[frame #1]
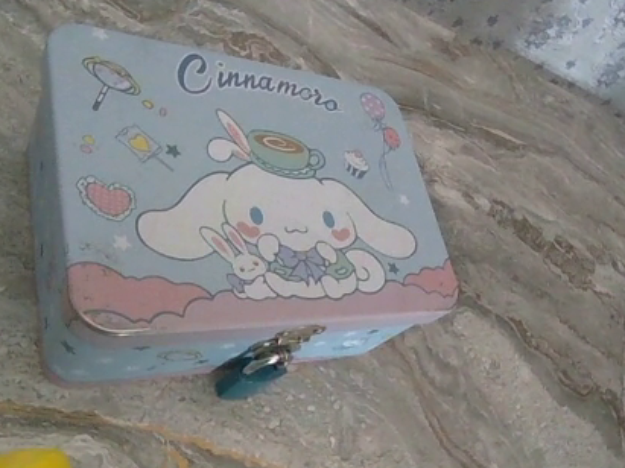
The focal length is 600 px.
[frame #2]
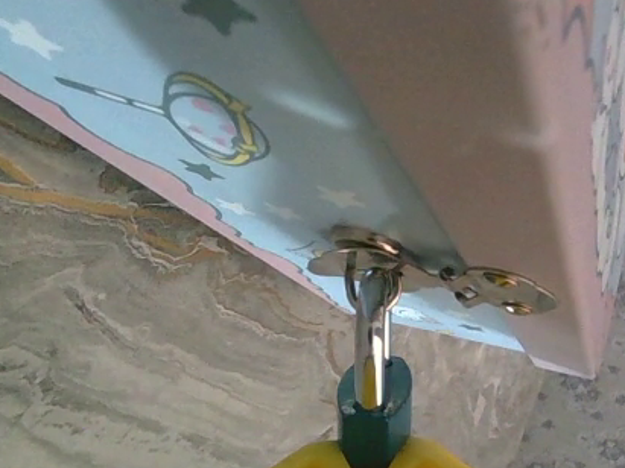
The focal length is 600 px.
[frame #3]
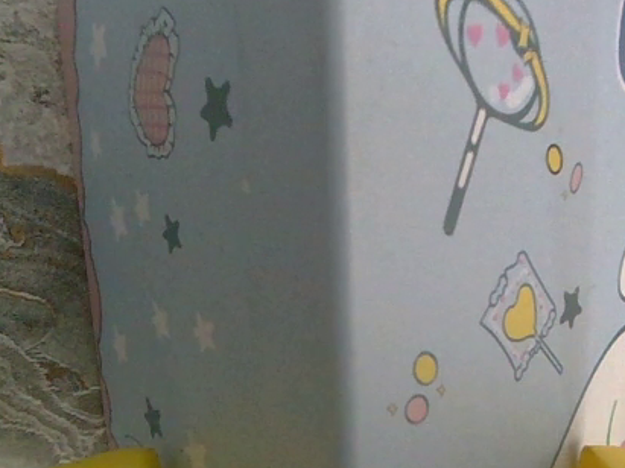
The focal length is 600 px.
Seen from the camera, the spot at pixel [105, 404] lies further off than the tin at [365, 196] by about 5.5 cm.
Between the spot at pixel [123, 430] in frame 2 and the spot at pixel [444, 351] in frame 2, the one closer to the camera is the spot at pixel [123, 430] in frame 2.
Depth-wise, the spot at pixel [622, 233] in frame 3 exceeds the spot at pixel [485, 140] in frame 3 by 2.2 cm.
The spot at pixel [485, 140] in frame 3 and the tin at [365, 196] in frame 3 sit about 1.8 cm from each other.
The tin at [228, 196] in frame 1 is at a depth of 24.0 cm.
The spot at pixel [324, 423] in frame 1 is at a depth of 30.2 cm.
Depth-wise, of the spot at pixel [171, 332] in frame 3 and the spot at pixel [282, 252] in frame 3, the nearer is the spot at pixel [282, 252] in frame 3.
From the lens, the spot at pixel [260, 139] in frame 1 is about 26.1 cm away.
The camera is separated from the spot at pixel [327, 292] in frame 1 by 24.3 cm.
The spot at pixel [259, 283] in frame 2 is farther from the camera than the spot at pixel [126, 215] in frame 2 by 4.6 cm.
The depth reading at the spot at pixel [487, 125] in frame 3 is 6.4 cm.
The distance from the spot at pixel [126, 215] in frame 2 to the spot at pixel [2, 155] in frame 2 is 3.0 cm.
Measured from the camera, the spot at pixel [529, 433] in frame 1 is 37.6 cm away.
